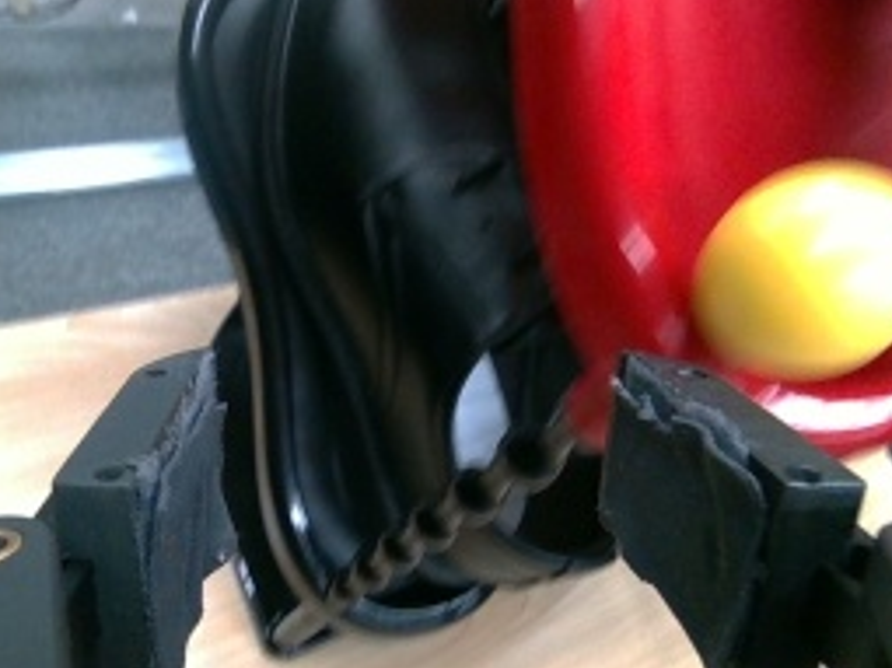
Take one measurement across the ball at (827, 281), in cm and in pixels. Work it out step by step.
Real size ≈ 3.2 cm
Edge pixels: (743, 197), (891, 345)
Apparent size = √((891 − 743)² + (345 − 197)²) = 209 px
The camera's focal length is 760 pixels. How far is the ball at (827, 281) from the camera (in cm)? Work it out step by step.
Distance from the camera = focal length × real size / apparent size = 760 × 3.2 / 209 = 11.6 cm
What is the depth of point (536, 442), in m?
0.19
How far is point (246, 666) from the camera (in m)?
0.40
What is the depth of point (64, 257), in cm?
122.6
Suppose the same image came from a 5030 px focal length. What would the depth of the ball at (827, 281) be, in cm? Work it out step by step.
Distance from the camera = focal length × real size / apparent size = 5030 × 3.2 / 209 = 77.0 cm
